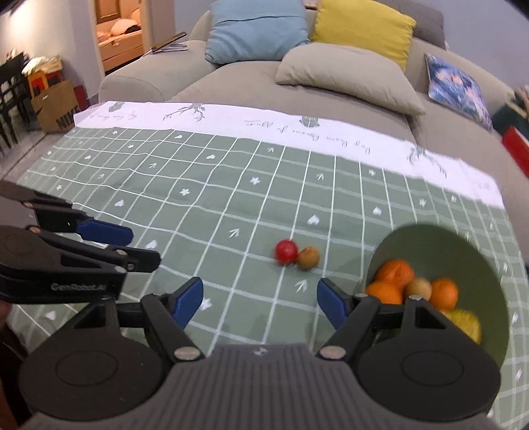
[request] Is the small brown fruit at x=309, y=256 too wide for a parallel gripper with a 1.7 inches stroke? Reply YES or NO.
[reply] NO.
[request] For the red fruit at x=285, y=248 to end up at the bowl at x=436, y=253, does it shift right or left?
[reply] Right.
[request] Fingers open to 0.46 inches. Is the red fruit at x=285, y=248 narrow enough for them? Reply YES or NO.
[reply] NO.
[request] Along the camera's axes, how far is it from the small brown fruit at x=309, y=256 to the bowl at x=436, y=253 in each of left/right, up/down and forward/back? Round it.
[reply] 6 inches right, 0 inches up, 1 inch back.
